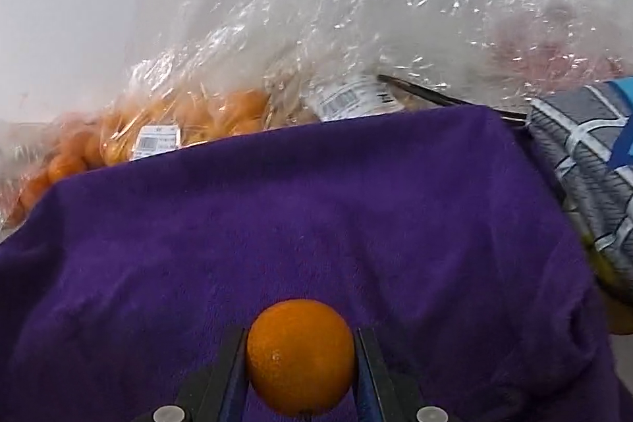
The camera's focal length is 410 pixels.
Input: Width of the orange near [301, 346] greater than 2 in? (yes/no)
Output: No.
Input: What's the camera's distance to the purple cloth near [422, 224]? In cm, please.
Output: ~19.6 cm.
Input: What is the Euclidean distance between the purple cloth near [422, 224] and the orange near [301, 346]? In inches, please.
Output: ~4.5 in.
